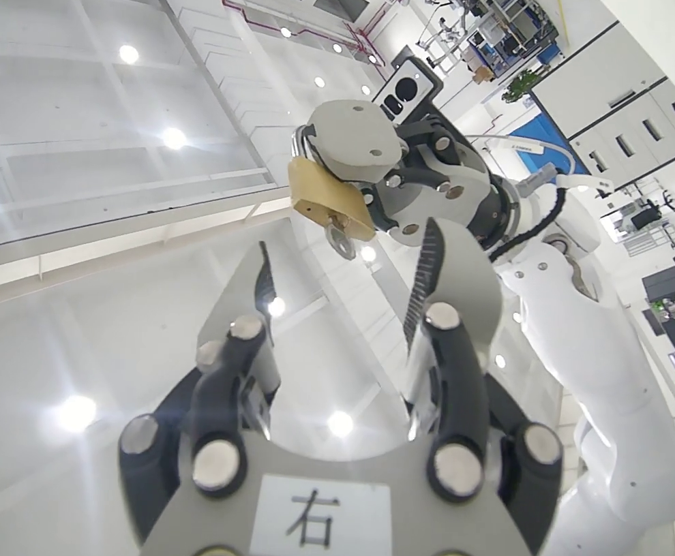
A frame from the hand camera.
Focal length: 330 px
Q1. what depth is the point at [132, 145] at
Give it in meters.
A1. about 3.418 m

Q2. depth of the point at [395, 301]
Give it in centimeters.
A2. about 486.7 cm

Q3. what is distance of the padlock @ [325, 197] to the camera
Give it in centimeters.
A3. about 15.5 cm

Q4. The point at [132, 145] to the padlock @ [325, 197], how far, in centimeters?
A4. about 427.8 cm

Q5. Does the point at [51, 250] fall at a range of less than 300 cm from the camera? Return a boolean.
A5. true

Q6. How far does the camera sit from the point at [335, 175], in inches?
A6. about 6.5 in

